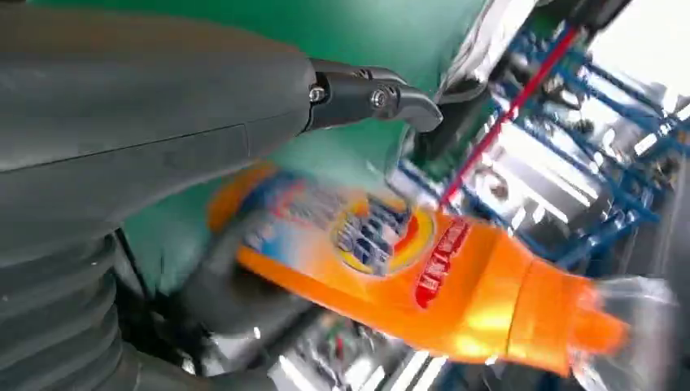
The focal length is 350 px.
(1) Estimate the camera's range to the spot at pixel (368, 59).
Solution: 0.554m.
(2) Estimate the camera's range to the spot at pixel (411, 73).
Solution: 0.722m.
(3) Estimate the camera's range to the spot at pixel (239, 17).
Solution: 0.326m.
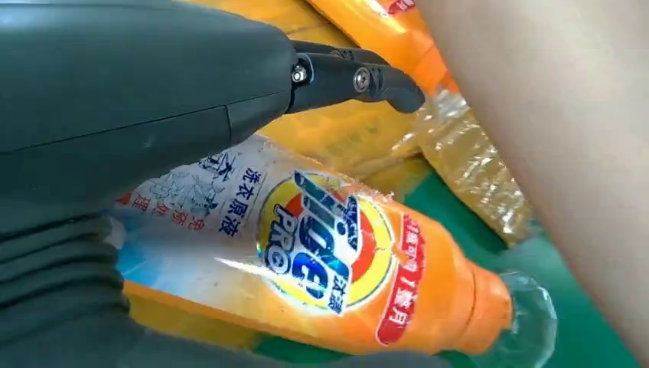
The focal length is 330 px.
(4) Estimate the camera's range to the spot at pixel (440, 185).
Solution: 0.236m.
(5) Estimate the camera's range to the spot at pixel (578, 328).
Solution: 0.217m.
(6) Estimate the camera's range to the spot at pixel (442, 171).
Solution: 0.240m.
